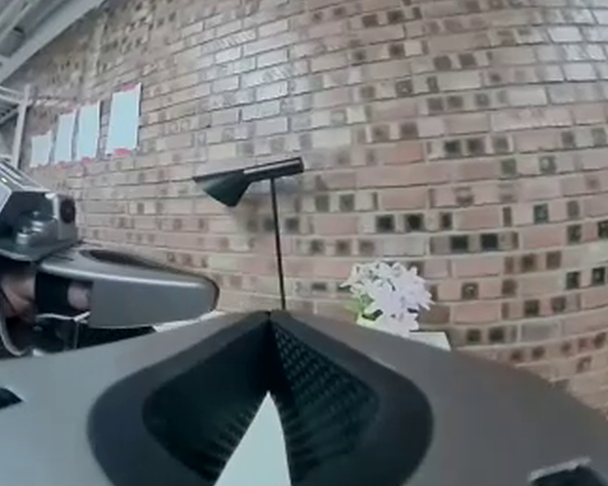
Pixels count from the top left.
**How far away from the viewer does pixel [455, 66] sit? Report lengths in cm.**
62.5 cm

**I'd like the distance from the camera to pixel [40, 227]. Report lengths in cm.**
13.4 cm

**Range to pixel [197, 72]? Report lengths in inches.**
33.9 in

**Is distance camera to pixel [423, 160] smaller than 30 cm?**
no

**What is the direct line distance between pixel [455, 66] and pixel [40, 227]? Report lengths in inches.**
34.8 in

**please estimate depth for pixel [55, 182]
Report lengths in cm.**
120.3 cm

